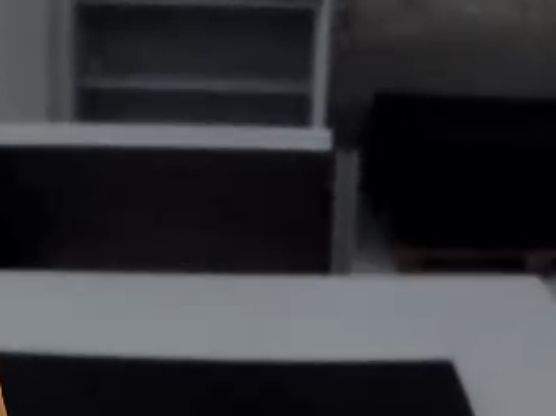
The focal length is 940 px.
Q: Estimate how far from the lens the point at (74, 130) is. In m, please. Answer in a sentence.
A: The range from the camera to the point at (74, 130) is 1.74m.
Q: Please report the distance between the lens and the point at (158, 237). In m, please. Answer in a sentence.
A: Looking through the camera, the point at (158, 237) is about 1.72m away.
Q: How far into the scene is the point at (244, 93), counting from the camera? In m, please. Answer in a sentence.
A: Seen from the camera, the point at (244, 93) lies at a depth of 3.76m.
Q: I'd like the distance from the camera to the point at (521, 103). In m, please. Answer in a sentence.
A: From the look of it, the point at (521, 103) is 3.90m from the camera.
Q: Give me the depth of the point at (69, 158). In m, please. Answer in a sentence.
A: In this image, the depth of the point at (69, 158) is roughly 1.69m.
